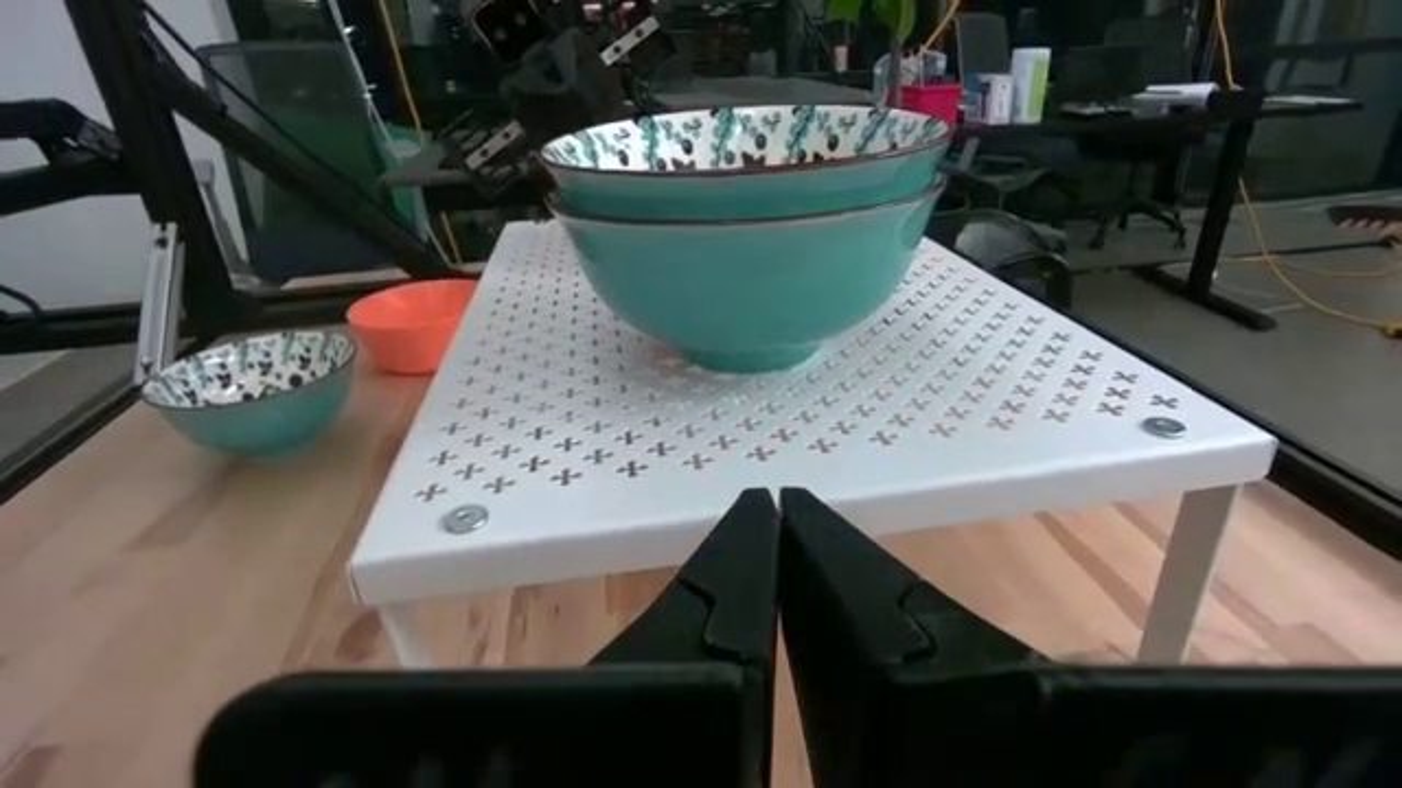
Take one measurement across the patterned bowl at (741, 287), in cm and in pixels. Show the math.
Real size ≈ 8.6 cm
Opposite edges: (593, 290), (902, 277)
Size in pixels = √((902 - 593)² + (290 - 277)²) = 309 px
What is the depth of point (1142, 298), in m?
2.995
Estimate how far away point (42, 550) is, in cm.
38.8
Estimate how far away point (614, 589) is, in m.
0.339
